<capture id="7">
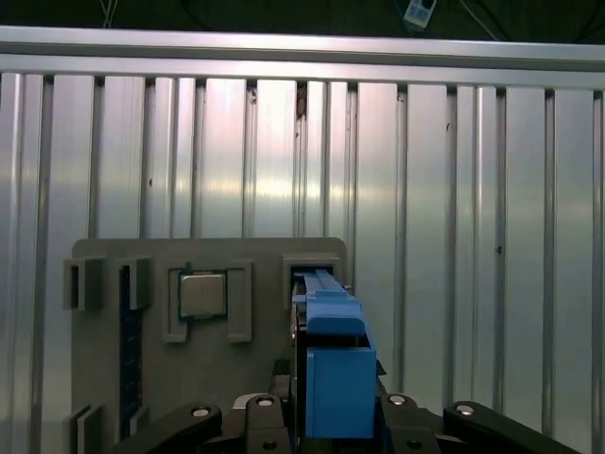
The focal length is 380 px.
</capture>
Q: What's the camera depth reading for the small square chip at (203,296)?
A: 27.3 cm
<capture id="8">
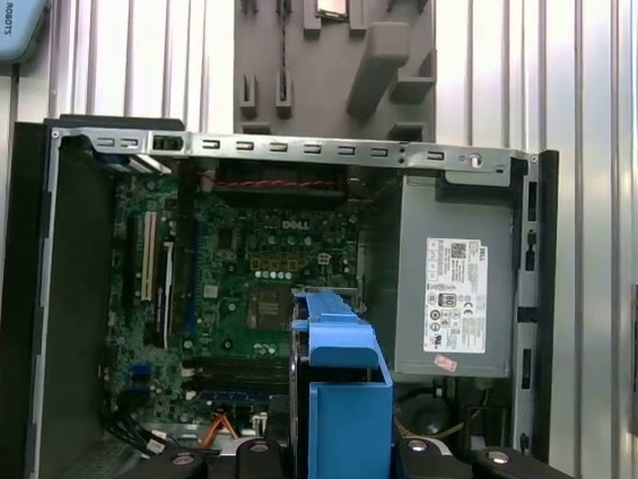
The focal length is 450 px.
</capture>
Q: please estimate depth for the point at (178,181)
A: 37.4 cm
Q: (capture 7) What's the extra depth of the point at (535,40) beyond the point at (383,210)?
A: 86.7 cm
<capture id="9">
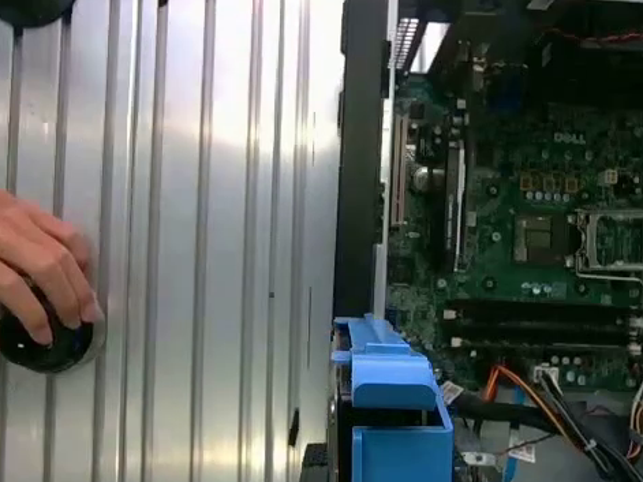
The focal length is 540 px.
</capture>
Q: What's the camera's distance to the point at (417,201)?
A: 42.6 cm
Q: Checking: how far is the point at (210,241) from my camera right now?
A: 45.2 cm
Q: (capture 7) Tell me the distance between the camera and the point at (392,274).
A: 29.4 cm
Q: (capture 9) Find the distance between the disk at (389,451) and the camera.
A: 10.9 cm
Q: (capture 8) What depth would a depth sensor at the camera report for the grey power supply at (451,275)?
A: 31.0 cm
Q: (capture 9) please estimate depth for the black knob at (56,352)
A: 40.3 cm
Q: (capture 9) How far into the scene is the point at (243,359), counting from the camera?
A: 44.6 cm
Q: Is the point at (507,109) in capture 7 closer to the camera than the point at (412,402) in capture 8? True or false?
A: true
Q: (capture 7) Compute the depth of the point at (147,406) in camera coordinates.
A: 27.9 cm
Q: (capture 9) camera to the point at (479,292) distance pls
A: 42.6 cm
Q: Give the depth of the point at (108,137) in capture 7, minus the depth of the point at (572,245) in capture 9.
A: -13.2 cm
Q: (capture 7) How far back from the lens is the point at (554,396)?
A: 29.3 cm
